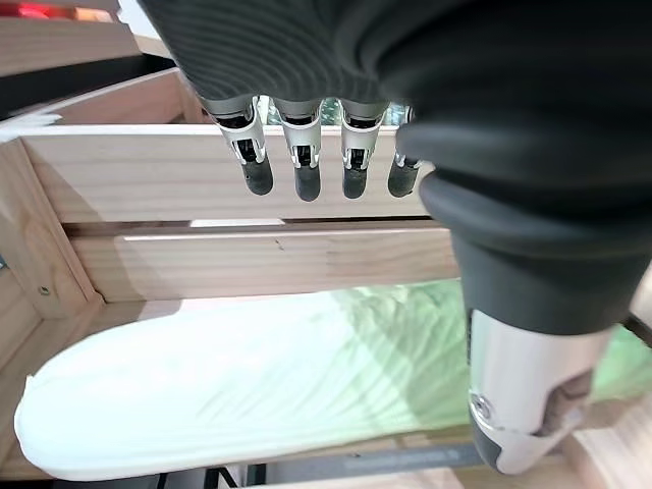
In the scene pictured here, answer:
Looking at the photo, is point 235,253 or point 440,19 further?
point 235,253

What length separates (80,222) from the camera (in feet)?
0.901

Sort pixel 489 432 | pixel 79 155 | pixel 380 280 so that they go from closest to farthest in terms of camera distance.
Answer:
pixel 489 432 < pixel 79 155 < pixel 380 280

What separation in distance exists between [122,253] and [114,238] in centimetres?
1.4

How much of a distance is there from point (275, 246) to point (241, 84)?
0.768 feet

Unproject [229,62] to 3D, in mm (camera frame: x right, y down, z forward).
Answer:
(-25, -48, 76)

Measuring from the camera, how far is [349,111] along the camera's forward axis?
0.461ft

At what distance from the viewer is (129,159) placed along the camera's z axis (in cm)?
26.8

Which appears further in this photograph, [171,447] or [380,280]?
[380,280]

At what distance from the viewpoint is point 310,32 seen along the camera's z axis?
0.064 meters

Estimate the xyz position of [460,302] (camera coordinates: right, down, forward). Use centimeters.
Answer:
(7.9, 2.4, 20.2)

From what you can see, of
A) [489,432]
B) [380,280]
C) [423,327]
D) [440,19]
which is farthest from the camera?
[380,280]

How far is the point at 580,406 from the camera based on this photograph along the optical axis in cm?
8.6

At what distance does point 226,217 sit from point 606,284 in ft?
0.932

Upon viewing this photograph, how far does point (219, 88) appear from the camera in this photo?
89mm

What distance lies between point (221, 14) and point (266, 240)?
254mm

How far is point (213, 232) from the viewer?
0.996ft

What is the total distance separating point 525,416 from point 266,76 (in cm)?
11.1

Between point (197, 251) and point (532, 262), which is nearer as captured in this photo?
point (532, 262)

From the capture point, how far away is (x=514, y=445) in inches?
3.68

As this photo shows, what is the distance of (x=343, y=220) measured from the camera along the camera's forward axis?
31.2 cm

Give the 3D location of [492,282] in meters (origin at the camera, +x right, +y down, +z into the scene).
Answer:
(0.036, 0.004, 0.073)

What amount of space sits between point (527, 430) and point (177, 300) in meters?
0.313
